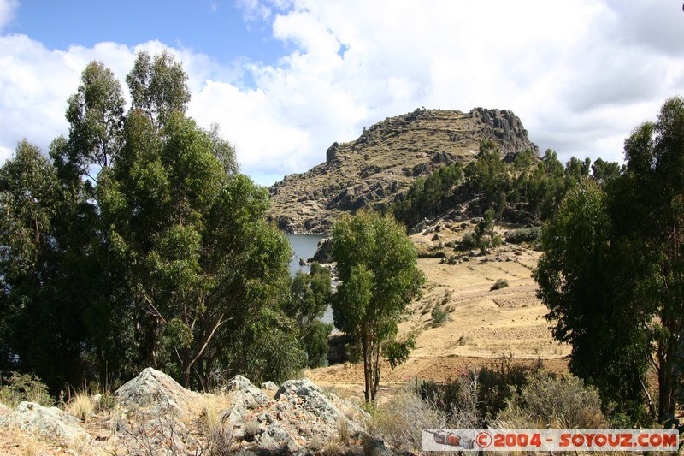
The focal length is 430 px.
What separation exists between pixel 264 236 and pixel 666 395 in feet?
39.7

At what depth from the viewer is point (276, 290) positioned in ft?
41.3

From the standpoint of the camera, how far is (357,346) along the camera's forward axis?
834 inches

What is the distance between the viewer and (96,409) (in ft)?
25.8

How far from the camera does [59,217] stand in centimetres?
1477

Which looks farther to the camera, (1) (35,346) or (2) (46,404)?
(1) (35,346)

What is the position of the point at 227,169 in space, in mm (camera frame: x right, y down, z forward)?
(-4503, -2294, 16828)

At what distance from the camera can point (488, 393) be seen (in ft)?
45.7

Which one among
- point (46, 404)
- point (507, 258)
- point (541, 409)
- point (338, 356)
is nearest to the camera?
point (541, 409)

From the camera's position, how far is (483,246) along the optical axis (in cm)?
7050

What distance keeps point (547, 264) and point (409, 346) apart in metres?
6.43

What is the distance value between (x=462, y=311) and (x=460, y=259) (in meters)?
30.2

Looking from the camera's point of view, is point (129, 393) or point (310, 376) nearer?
point (129, 393)

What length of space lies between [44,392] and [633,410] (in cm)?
1623

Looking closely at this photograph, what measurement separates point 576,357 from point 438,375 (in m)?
8.20

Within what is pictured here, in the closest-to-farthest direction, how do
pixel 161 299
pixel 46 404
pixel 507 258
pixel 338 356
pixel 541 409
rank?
pixel 541 409 < pixel 46 404 < pixel 161 299 < pixel 338 356 < pixel 507 258

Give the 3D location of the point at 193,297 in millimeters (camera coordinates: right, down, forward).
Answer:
(-4282, 1999, 12312)

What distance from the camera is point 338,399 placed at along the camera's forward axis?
1040cm

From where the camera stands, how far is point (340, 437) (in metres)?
6.84

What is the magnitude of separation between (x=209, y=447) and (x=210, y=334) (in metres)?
7.68

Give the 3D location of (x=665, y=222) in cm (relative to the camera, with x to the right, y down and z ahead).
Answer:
(910, -17, 1199)

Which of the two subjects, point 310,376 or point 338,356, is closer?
point 310,376

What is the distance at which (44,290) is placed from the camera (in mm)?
14047
